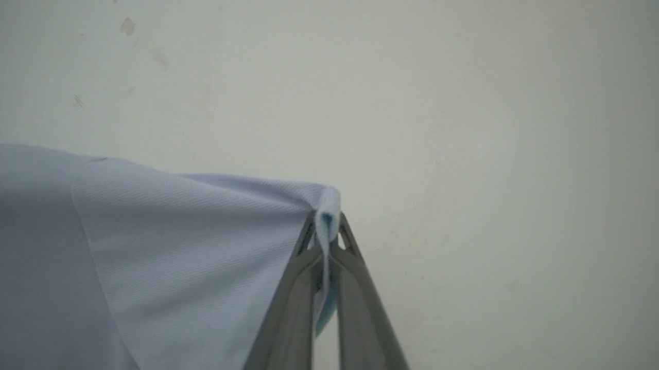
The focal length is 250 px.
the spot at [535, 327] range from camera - 0.270m
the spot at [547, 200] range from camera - 0.247m
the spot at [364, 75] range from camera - 0.253m
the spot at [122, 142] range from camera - 0.272m
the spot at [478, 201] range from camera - 0.250m
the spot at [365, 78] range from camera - 0.253m
